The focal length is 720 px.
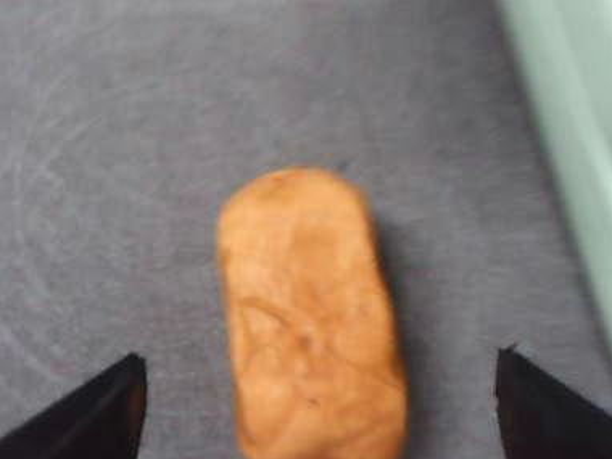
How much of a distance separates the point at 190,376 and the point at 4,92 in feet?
0.39

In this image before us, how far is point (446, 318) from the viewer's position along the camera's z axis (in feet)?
0.79

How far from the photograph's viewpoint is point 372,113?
0.853ft

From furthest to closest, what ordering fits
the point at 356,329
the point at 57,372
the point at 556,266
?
the point at 556,266 > the point at 57,372 > the point at 356,329

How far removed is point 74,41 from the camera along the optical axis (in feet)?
0.85

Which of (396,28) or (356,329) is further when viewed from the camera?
(396,28)

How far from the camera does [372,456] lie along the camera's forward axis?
19.8 centimetres

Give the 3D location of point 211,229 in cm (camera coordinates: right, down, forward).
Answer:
(-3.2, 0.0, 24.4)

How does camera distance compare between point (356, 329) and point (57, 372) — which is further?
point (57, 372)

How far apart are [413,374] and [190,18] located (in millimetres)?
149

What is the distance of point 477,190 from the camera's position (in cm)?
25.5

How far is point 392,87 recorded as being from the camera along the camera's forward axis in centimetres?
26.3

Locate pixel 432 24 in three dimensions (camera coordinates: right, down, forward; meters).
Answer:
(0.048, -0.078, 0.272)

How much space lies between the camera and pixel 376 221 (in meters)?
0.25

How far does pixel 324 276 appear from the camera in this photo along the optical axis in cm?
20.0

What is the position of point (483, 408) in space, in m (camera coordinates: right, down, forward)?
(0.057, 0.057, 0.235)

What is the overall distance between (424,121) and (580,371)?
0.329 ft

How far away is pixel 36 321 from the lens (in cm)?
23.2

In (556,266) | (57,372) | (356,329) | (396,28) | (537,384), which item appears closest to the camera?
(537,384)

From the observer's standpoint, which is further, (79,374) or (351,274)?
(79,374)

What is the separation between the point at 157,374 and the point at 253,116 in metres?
0.09

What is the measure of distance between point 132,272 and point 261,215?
0.06 meters

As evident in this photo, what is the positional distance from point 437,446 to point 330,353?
61 millimetres
